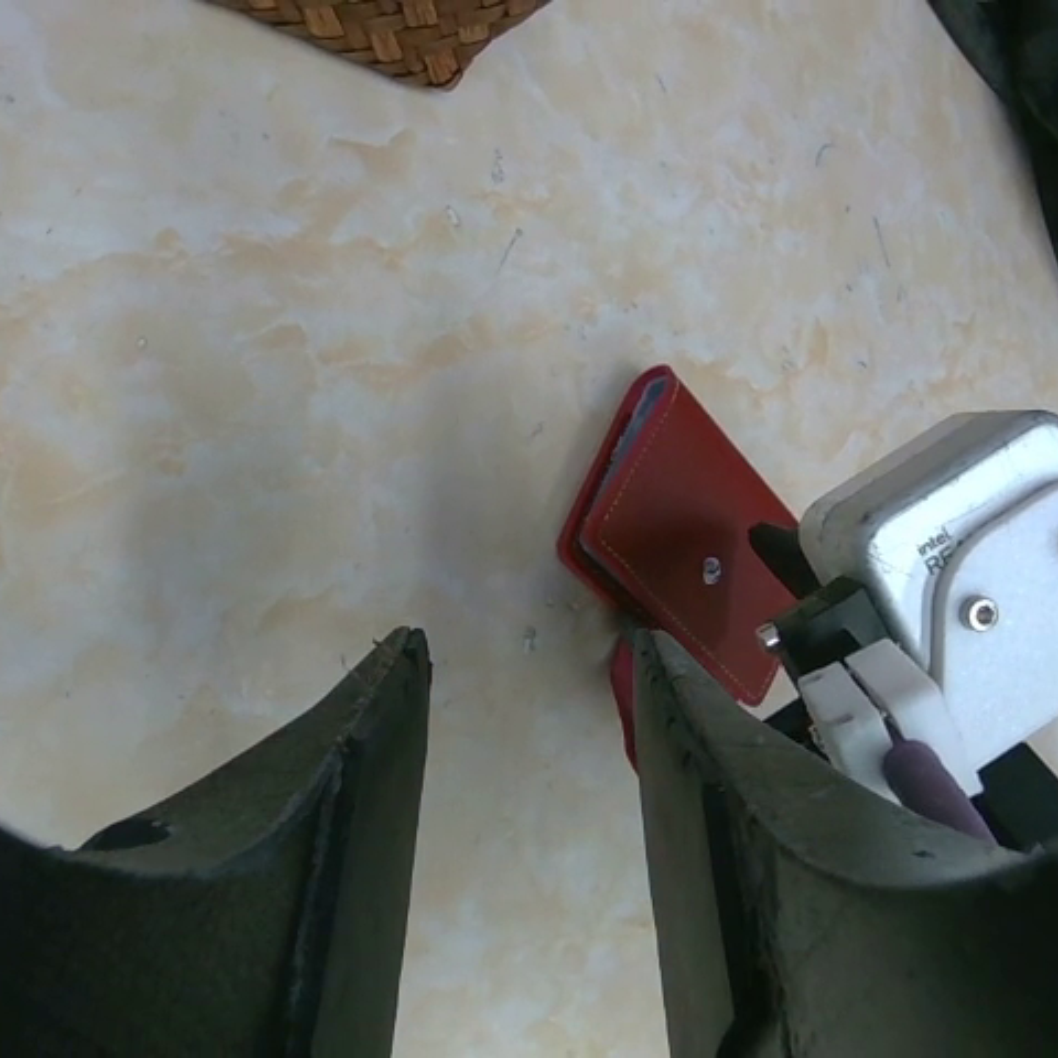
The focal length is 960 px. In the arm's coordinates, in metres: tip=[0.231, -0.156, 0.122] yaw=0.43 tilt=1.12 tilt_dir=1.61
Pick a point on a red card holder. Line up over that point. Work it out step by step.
Red card holder: at (673, 505)
Where the gripper would land: (244, 645)
Error right in the picture ≈ 0.138 m
Error up in the picture ≈ 0.046 m
Picture right, in the arm's axes = (cos(yaw), sin(yaw)) = (cos(0.43), sin(0.43)) = (0.909, 0.417)
Picture up, in the arm's axes = (-sin(yaw), cos(yaw)) = (-0.417, 0.909)
Move = error right × picture right + error up × picture up = 0.138 × (0.909, 0.417) + 0.046 × (-0.417, 0.909) = (0.106, 0.099) m
Goal = tip + move = (0.231, -0.156) + (0.106, 0.099) = (0.337, -0.057) m
Length of the move = √(0.106² + 0.099²) = 0.145 m
Lined up to begin with (within 0.02 m)? 0.145 ≥ 0.02, so no
